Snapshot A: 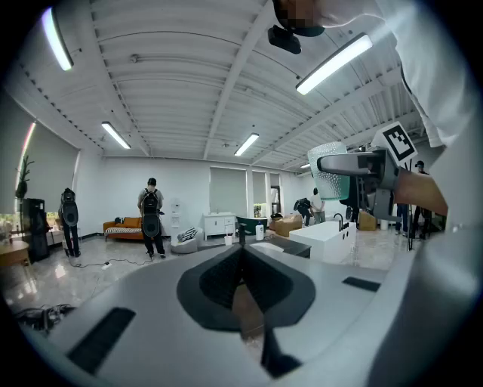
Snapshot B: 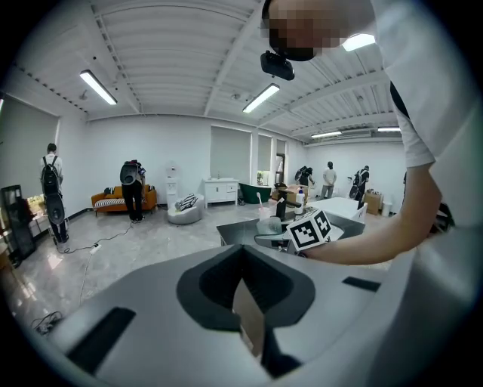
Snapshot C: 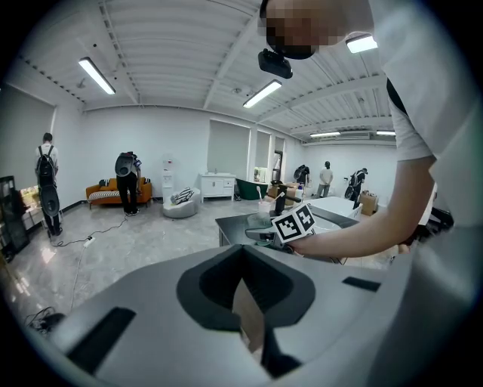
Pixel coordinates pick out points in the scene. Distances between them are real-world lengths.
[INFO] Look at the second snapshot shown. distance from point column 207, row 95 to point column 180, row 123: 4 feet
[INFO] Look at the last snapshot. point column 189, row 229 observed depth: 6 feet
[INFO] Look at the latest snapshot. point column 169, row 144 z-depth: 9 feet
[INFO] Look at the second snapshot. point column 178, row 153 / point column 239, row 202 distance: 8 feet
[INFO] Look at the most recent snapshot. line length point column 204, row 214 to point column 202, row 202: 3 feet
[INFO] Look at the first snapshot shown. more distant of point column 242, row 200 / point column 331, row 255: point column 242, row 200
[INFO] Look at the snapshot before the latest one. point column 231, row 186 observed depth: 11 feet
